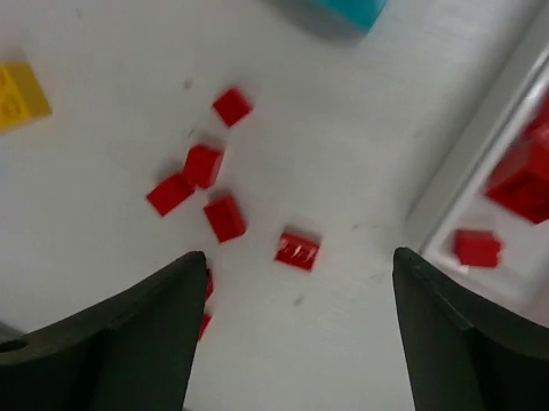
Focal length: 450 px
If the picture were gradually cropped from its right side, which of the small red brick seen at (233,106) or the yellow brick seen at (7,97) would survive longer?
the yellow brick

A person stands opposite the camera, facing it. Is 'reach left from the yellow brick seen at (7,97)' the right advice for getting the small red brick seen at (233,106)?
yes

